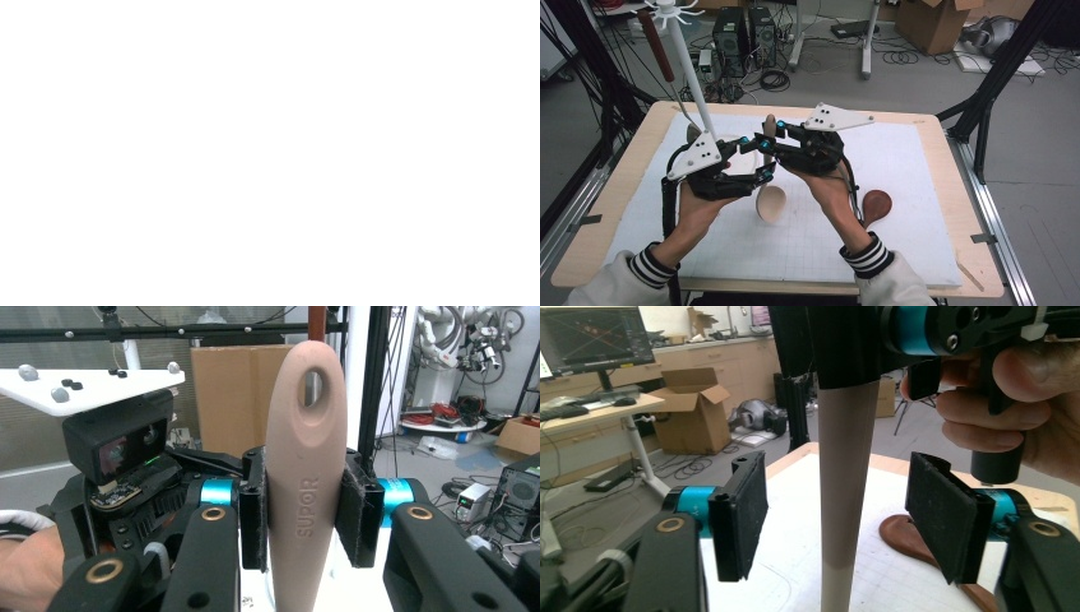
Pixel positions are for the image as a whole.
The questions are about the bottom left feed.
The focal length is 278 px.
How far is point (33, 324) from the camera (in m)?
1.875
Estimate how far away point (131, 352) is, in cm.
163.0
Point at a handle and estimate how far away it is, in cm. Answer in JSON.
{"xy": [306, 472], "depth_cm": 8.5}
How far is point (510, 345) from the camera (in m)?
2.509
